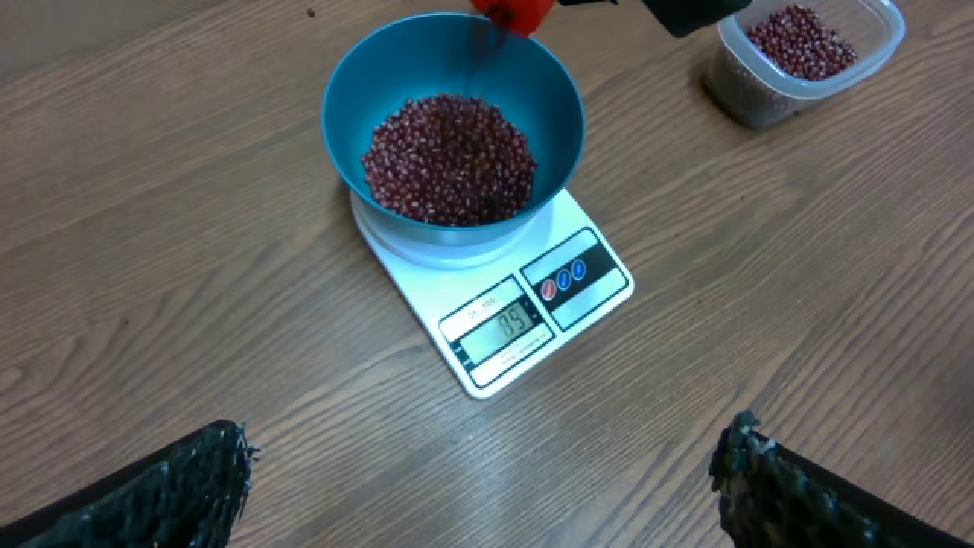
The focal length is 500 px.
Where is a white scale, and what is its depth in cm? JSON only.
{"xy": [506, 296], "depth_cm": 35.6}
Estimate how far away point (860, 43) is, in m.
0.45
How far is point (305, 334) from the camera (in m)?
0.35
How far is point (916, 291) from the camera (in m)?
0.42
